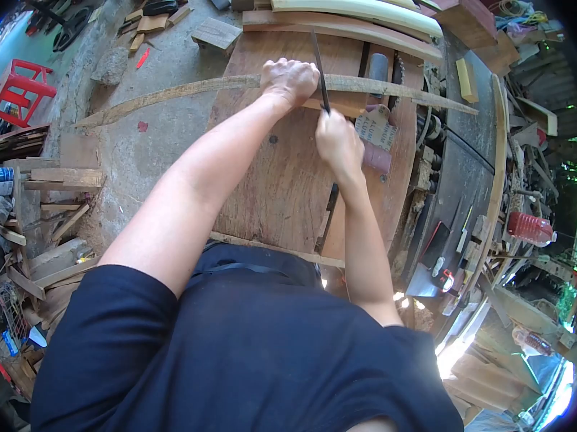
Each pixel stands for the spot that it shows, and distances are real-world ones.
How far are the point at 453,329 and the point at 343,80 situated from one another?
4.730 feet

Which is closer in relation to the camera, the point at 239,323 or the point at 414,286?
the point at 239,323

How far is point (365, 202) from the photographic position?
306 mm

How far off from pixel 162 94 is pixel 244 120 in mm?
210

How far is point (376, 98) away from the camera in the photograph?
0.433m

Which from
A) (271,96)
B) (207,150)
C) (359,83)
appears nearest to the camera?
(207,150)

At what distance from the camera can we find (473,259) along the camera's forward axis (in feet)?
1.897

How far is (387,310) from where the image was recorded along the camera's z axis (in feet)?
0.920

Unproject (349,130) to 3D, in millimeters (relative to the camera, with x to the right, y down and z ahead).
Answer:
(96, -133, 318)

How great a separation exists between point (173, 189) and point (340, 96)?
0.350 metres

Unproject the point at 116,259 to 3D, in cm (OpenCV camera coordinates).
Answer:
(-11.1, 2.8, 11.0)

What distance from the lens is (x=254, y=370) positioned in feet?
0.392

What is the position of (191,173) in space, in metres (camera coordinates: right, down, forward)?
(-0.086, -0.038, 0.183)

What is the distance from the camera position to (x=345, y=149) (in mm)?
306

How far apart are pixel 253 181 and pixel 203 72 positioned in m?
1.148

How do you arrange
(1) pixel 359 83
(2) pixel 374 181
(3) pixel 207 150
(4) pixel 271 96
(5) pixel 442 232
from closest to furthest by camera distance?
(3) pixel 207 150 < (4) pixel 271 96 < (1) pixel 359 83 < (2) pixel 374 181 < (5) pixel 442 232

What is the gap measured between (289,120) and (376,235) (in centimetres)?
27.9

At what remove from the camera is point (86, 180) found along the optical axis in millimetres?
965

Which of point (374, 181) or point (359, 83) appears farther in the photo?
point (374, 181)

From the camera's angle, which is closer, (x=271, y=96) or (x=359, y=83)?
(x=271, y=96)

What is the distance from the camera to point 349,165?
30.3 centimetres

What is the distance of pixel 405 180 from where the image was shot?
0.472 meters

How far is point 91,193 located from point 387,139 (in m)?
1.645
